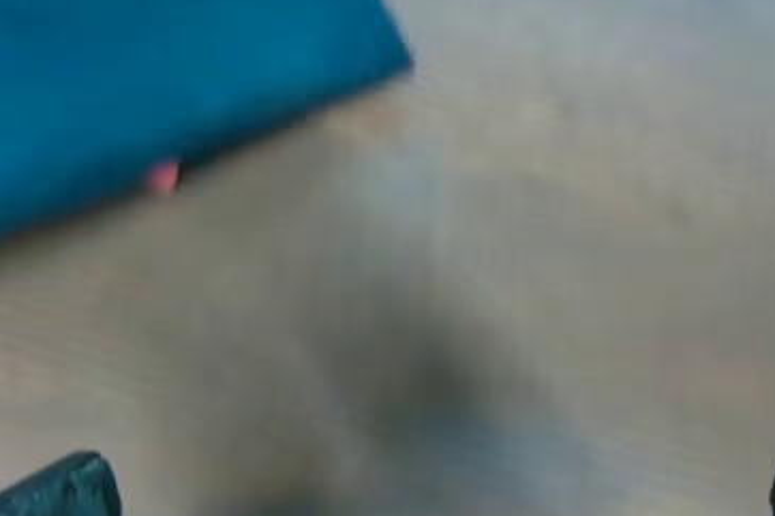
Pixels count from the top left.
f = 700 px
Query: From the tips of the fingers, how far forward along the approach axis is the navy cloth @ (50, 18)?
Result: around 23.0 centimetres
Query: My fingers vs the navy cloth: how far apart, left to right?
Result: left by 16.7 centimetres
